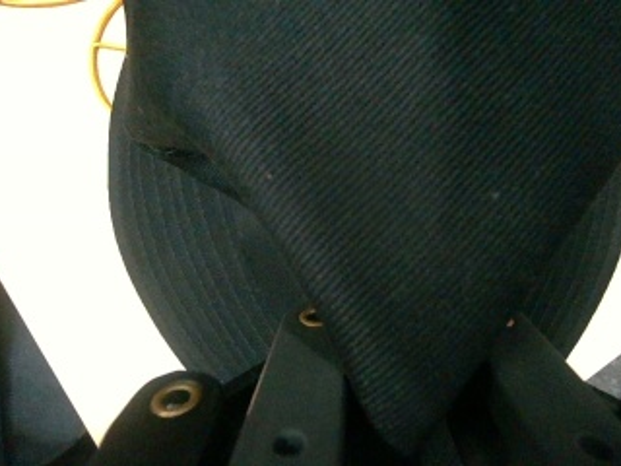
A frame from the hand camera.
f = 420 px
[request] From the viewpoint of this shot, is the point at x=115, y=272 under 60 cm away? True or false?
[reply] True
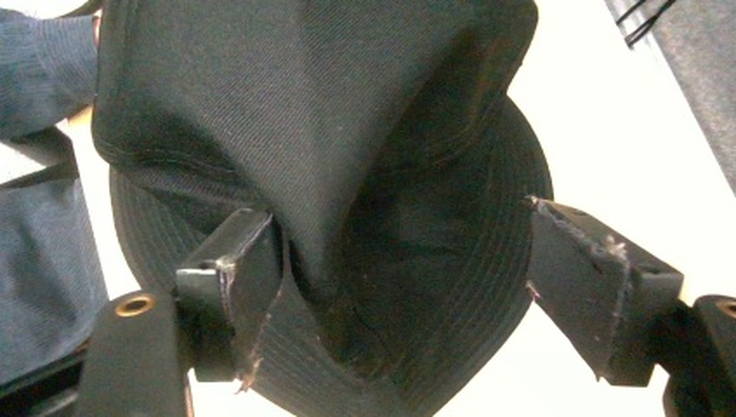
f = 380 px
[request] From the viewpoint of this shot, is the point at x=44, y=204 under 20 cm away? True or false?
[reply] False
